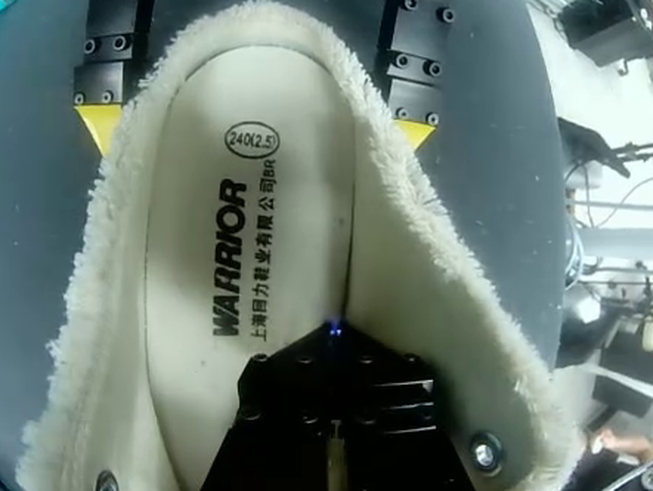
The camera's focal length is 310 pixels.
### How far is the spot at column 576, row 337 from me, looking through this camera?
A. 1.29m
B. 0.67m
B.

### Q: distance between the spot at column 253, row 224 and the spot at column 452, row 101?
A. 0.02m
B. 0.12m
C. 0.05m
B.

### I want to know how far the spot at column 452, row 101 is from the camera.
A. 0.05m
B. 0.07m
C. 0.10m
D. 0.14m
D.

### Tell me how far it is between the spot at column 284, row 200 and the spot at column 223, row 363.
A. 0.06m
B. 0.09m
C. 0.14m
A.

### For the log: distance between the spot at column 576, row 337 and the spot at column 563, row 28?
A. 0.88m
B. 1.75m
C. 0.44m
B.

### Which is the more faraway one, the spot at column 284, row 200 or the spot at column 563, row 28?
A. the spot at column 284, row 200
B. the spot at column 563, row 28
B.

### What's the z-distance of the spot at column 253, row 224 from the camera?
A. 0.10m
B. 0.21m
A.

